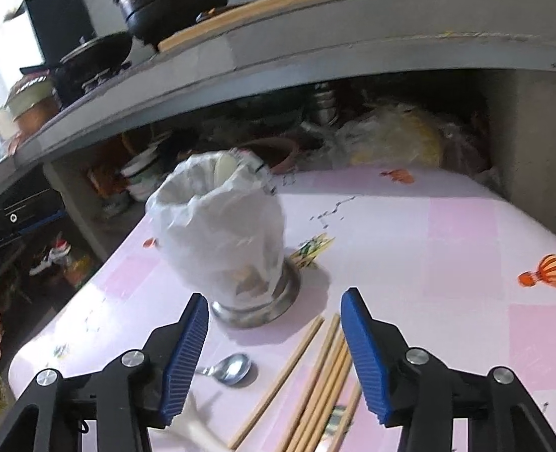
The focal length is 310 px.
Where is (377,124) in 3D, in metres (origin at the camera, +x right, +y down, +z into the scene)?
(0.172, -0.175, 0.497)

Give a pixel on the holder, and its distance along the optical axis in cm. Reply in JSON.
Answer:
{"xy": [221, 233], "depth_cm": 25.5}

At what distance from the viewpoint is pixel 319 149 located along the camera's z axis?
71.6 centimetres

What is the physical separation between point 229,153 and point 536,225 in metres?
0.410

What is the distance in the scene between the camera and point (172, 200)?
1.026 feet

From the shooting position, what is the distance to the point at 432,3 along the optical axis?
241 mm

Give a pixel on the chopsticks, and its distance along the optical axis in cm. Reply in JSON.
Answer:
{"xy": [306, 419], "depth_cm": 23.0}

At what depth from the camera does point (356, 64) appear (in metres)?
0.359

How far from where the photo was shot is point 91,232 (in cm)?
109.6

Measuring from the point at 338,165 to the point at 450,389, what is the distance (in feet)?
1.970

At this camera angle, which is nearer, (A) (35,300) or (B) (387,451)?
(B) (387,451)

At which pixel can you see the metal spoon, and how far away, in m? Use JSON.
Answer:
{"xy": [231, 369], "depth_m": 0.292}

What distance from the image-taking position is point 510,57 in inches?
10.29

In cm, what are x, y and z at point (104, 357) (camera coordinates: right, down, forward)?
(-23.6, 18.1, 34.8)

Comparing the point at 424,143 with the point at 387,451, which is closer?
the point at 387,451

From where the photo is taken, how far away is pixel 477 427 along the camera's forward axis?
0.187 feet

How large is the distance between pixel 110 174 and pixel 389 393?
130.0cm

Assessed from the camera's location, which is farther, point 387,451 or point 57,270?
point 57,270

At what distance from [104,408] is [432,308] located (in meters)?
0.306

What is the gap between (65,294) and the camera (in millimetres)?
1201
